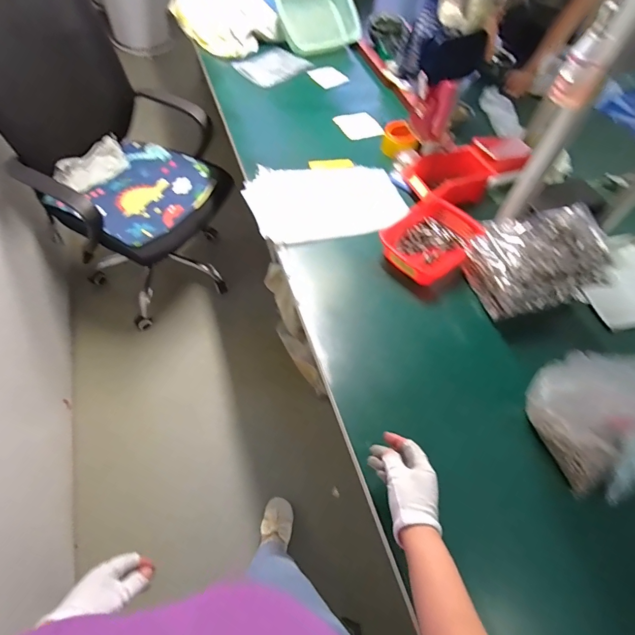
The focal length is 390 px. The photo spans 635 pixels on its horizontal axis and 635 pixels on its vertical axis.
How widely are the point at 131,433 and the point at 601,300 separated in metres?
1.26

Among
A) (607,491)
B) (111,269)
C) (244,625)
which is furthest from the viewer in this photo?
(111,269)

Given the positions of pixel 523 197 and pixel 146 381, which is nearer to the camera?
pixel 523 197

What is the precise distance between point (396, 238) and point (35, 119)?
3.807 feet

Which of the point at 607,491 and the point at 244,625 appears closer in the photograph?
the point at 244,625

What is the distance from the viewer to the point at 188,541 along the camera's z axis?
1.03m

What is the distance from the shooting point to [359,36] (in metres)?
1.35

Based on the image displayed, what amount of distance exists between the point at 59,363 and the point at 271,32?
1307 mm

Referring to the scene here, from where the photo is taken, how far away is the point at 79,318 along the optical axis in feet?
4.94

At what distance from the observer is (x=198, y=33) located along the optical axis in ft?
4.45

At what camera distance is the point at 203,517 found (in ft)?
3.50

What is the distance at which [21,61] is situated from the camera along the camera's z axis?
1.07m

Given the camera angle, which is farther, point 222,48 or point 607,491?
point 222,48

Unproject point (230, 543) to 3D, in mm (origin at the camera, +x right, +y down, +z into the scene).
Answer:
(-241, 623, 1061)

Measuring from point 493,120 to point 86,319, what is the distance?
1603 millimetres

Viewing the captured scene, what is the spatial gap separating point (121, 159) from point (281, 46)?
2.227ft

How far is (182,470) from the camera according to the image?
3.556 ft

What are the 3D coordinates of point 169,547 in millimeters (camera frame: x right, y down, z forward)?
(-386, 599, 1006)

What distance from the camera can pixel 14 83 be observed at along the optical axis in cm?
109.2

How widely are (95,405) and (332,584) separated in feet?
3.02

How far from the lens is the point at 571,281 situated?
2.288ft

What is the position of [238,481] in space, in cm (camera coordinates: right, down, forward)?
(-23.1, 48.3, 113.3)

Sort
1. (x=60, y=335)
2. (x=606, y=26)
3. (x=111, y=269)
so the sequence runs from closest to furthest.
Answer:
(x=606, y=26)
(x=60, y=335)
(x=111, y=269)
